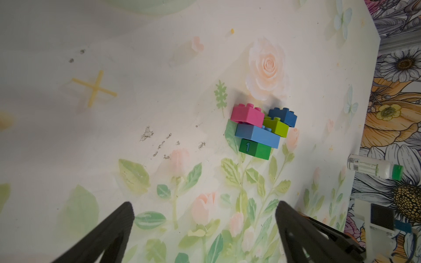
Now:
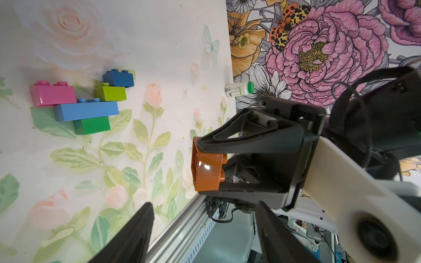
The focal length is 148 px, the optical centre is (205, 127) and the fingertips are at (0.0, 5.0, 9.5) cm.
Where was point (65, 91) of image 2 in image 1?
[260, 116]
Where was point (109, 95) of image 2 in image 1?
[278, 129]
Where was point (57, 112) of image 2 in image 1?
[240, 129]
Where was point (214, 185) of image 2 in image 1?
out of view
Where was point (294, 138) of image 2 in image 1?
out of view
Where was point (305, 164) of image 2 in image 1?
out of view
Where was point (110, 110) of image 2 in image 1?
[274, 142]
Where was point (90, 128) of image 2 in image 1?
[258, 152]
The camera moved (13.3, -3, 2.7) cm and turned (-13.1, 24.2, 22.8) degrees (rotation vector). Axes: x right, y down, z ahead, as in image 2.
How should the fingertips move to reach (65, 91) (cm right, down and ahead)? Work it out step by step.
Match in image 1: (260, 116)
Lens distortion: small
Without the rotation = (260, 116) rotated by (13.1, -24.2, -22.8) degrees = (182, 74)
Shift in x = 182 - 65 = 117 px
Pixels from centre = 182 - 205 = -23 px
Depth = (focal length · move right - pixels from centre · move ahead) / shift = (148 · 13.3 - (-23) · 2.7) / 117 = (1968.4 - (-62.1)) / 117 = 2030.5 / 117 = 17.4 cm
Right of the camera ≈ -16.5 cm
Down from the camera ≈ -4.0 cm
Offset = (right, down, depth) - fingertips = (-16.5, -4.0, 17.4) - (0.0, 5.0, 9.5) = (-16.5, -9.0, 7.9) cm
Would closing now pinch that exact spot? no
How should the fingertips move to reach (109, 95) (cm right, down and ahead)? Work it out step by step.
Match in image 1: (278, 129)
Lens distortion: small
Without the rotation = (278, 129) rotated by (13.1, -24.2, -22.8) degrees = (202, 82)
Shift in x = 202 - 109 = 93 px
Pixels from centre = 202 - 205 = -3 px
Depth = (focal length · move right - pixels from centre · move ahead) / shift = (148 · 13.3 - (-3) · 2.7) / 93 = (1968.4 - (-8.1)) / 93 = 1976.5 / 93 = 21.3 cm
Right of the camera ≈ -13.9 cm
Down from the camera ≈ -4.3 cm
Offset = (right, down, depth) - fingertips = (-13.9, -4.3, 21.3) - (0.0, 5.0, 9.5) = (-13.9, -9.3, 11.8) cm
Would closing now pinch that exact spot? no
